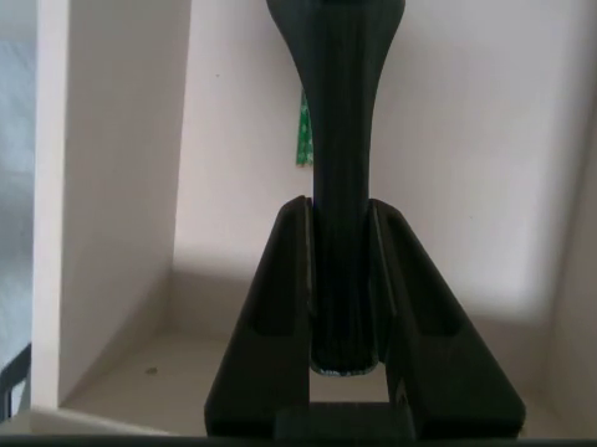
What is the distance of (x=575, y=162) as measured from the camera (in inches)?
12.09

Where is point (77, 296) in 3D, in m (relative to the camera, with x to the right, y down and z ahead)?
(-0.134, 0.044, 0.249)

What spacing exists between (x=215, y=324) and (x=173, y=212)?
0.107 metres

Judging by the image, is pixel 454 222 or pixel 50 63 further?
pixel 454 222

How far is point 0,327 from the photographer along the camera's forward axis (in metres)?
0.886

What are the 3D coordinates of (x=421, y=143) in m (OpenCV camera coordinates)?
(0.099, -0.065, 0.327)

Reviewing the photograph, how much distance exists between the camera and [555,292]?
31.6cm

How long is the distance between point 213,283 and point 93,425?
14.7 centimetres

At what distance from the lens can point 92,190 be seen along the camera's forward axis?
250 millimetres

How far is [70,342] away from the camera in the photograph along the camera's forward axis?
0.815 ft

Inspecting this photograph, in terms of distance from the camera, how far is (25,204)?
2.746 feet

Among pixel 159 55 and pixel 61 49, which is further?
pixel 159 55

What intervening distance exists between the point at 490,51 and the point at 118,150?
0.287 meters

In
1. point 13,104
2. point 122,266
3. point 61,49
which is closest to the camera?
point 61,49

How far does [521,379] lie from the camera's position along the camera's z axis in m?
0.328

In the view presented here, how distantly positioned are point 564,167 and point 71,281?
14.13 inches

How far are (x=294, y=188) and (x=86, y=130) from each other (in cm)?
16.2

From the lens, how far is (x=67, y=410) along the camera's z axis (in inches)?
9.71

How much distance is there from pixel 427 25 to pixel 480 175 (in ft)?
0.419

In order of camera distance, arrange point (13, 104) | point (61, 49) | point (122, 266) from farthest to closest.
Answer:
1. point (13, 104)
2. point (122, 266)
3. point (61, 49)

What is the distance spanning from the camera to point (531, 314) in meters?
0.323

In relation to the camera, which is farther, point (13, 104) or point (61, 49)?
point (13, 104)

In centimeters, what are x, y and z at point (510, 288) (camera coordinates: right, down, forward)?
(17.3, 5.3, 32.6)
